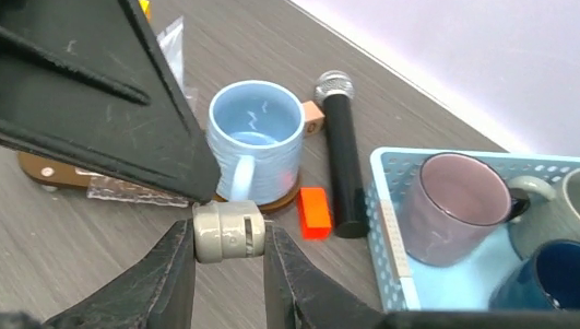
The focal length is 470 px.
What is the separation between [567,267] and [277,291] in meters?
0.45

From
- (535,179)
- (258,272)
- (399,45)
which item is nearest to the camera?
(258,272)

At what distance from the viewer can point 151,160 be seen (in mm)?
139

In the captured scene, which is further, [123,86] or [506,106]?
[506,106]

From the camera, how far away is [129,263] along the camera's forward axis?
444 millimetres

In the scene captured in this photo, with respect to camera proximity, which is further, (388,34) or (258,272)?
(388,34)

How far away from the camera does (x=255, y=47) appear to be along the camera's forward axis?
27.51 inches

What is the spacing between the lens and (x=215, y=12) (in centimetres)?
74.0

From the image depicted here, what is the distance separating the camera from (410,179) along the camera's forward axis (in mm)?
521

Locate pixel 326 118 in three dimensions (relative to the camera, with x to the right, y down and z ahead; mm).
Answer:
(42, -55, 586)

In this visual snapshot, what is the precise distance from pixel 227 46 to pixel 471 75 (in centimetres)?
33.7

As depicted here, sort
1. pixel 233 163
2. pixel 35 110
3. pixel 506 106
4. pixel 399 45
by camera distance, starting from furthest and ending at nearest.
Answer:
pixel 399 45, pixel 506 106, pixel 233 163, pixel 35 110

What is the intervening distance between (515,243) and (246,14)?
495 millimetres

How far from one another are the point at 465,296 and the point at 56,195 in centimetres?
43.6

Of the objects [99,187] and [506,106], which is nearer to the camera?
[99,187]

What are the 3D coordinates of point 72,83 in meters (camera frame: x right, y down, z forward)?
(-0.061, -0.023, 0.128)

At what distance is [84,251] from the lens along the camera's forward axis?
44.2 cm

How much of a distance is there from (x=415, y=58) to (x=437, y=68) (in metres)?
0.04

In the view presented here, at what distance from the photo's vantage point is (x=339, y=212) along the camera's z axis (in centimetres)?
50.2

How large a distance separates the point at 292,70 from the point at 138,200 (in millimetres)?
317

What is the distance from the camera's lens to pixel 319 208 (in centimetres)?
50.0

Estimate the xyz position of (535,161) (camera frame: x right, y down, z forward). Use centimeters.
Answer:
(25.2, -0.3, 51.7)

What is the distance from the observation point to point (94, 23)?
0.431 ft
